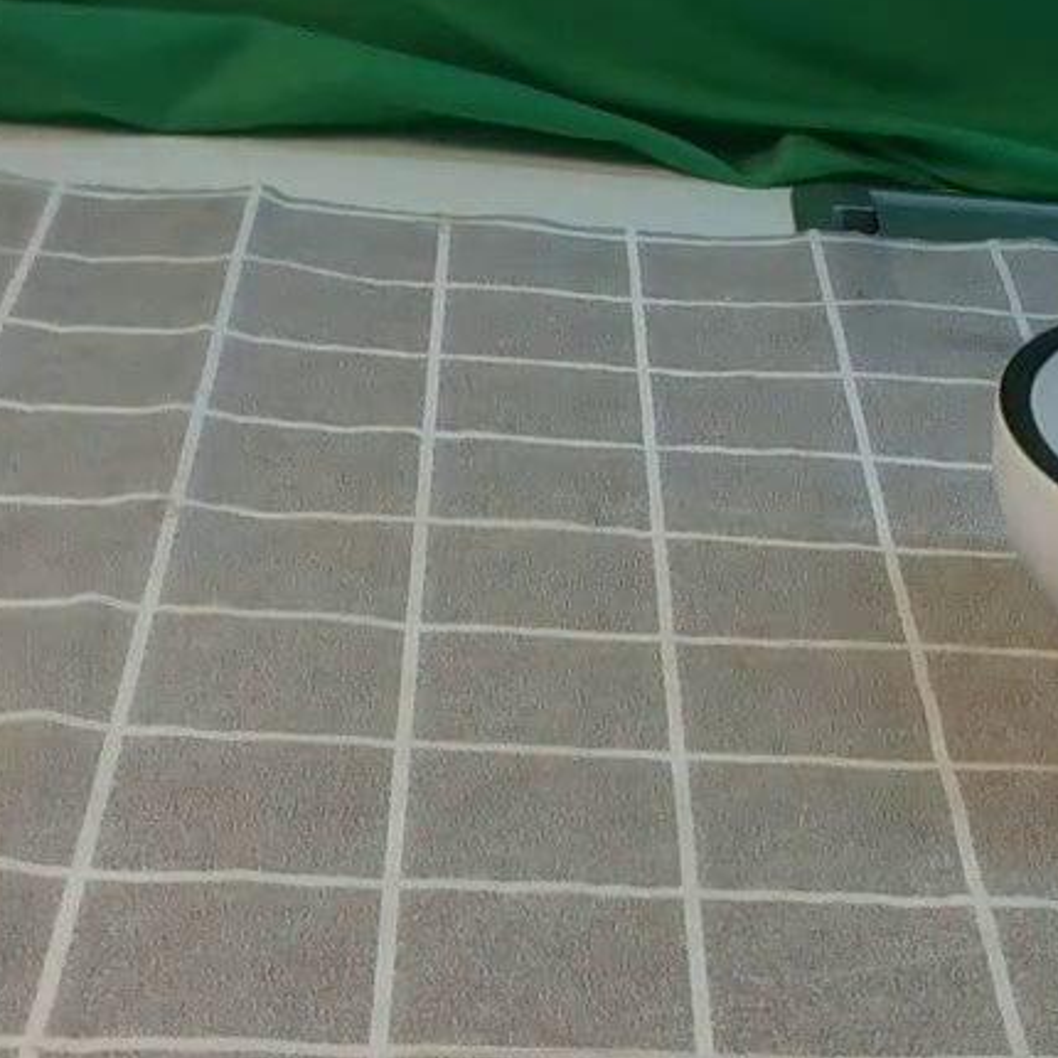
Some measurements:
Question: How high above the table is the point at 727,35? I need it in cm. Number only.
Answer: 3.1

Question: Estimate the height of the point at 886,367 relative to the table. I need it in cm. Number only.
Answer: 0.0

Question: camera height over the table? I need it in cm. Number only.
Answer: 22.2

